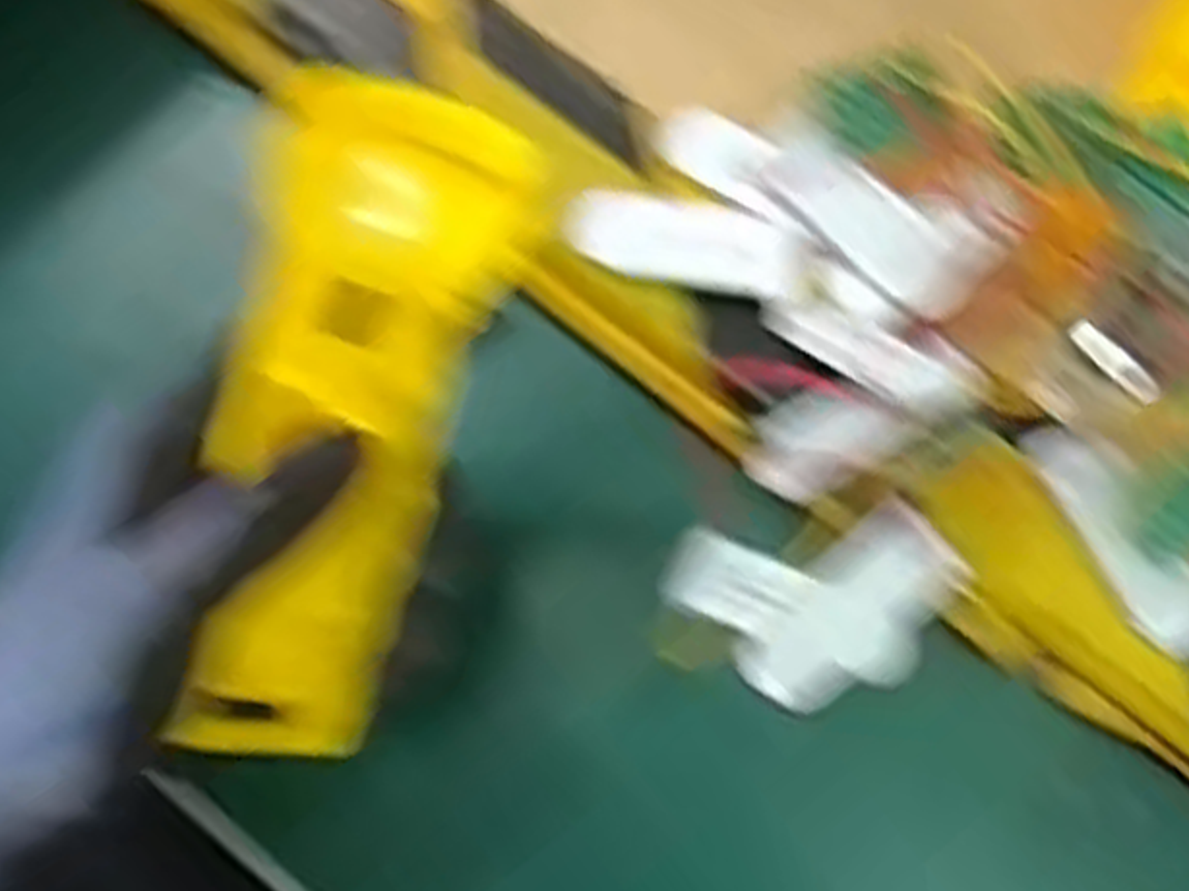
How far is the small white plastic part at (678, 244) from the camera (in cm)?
40.6
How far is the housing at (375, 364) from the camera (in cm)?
35.8
